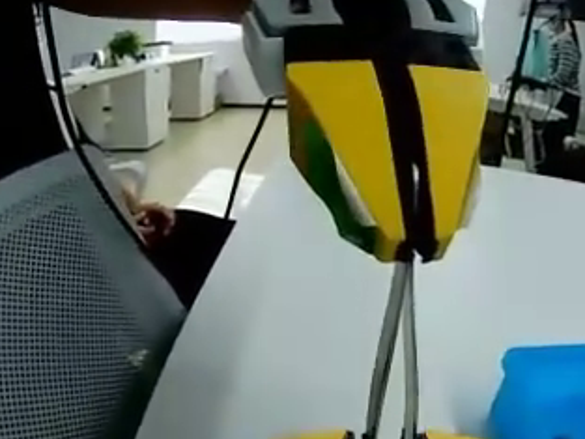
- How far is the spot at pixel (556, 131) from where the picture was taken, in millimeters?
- Approximately 1929 millimeters.
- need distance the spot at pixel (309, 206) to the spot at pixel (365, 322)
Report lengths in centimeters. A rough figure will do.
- Approximately 23 centimeters.
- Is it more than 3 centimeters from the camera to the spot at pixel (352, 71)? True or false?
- True.
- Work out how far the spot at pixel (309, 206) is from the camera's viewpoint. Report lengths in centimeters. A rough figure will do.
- Approximately 51 centimeters.
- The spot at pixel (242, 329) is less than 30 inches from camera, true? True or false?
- True.
